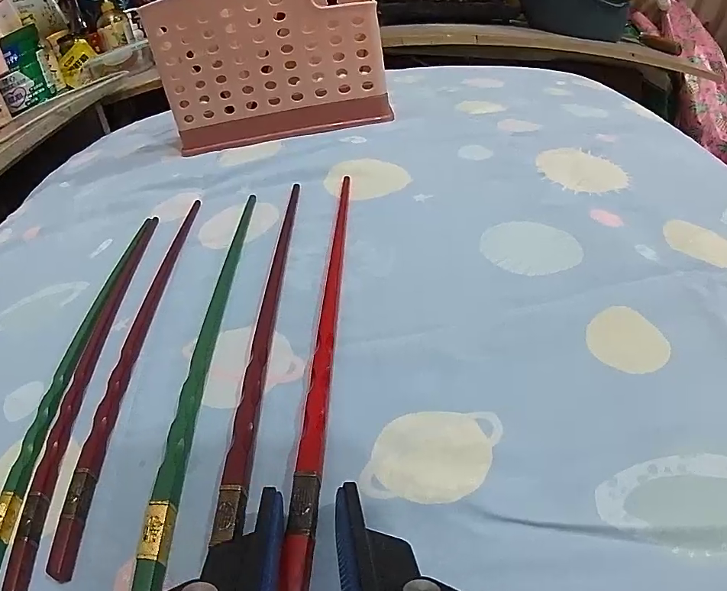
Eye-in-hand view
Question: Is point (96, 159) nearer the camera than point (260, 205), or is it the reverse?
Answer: point (260, 205)

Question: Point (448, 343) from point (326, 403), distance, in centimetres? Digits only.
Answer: 4.9

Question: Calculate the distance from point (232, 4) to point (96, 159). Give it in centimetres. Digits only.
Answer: 25.4

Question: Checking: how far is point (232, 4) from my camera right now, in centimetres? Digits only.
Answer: 31.0

